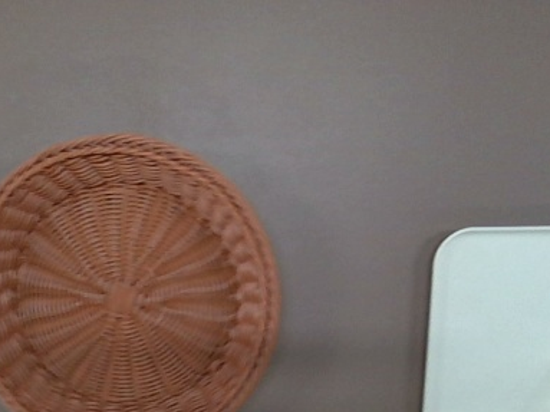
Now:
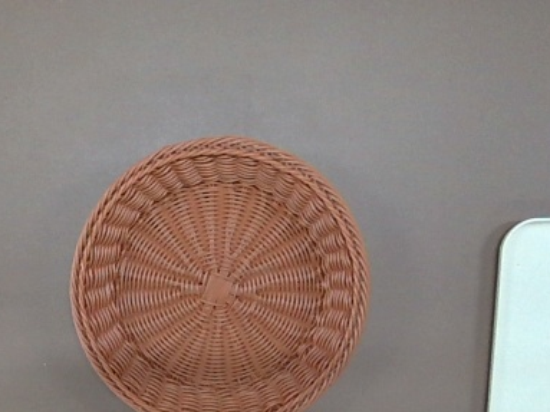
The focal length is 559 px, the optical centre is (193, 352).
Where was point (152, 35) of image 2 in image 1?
[52, 23]
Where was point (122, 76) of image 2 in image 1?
[20, 68]
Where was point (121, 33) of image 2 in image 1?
[18, 21]
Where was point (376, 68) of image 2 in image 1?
[295, 60]
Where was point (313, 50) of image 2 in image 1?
[226, 40]
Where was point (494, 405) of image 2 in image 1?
out of view
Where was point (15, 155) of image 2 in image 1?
out of view
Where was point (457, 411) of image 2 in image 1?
out of view
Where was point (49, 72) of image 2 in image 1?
out of view
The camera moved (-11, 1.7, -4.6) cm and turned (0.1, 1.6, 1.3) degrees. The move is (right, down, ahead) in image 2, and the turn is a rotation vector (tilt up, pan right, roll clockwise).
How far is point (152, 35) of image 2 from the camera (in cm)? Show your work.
Match in image 1: (52, 23)
Lens distortion: small
Corrected for the turn = (52, 23) rotated by (-0.1, -1.6, -1.3) degrees = (28, 25)
Disparity in x = 28 - 152 = -124 px
Pixels from centre = 28 - 193 = -165 px
Depth = (focal length * move right - pixels from centre * move ahead) / disparity = (559 * (-11) - (-165) * (-4.6)) / (-124) = (-6149 - 759) / (-124) = -6908 / (-124) = 55.7 cm
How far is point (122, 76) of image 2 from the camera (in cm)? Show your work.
Match in image 1: (20, 68)
Lens distortion: small
Corrected for the turn = (20, 68) rotated by (-0.1, -1.6, -1.3) degrees = (-4, 71)
Disparity in x = -4 - 122 = -126 px
Pixels from centre = -4 - 193 = -197 px
Depth = (focal length * move right - pixels from centre * move ahead) / disparity = (559 * (-11) - (-197) * (-4.6)) / (-126) = (-6149 - 906.2) / (-126) = -7055.2 / (-126) = 56.0 cm
